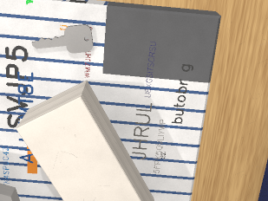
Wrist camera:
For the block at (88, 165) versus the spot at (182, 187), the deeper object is the spot at (182, 187).
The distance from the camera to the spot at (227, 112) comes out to 1030 mm.
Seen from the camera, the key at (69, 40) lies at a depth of 363 mm.
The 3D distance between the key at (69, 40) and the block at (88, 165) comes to 101 mm.
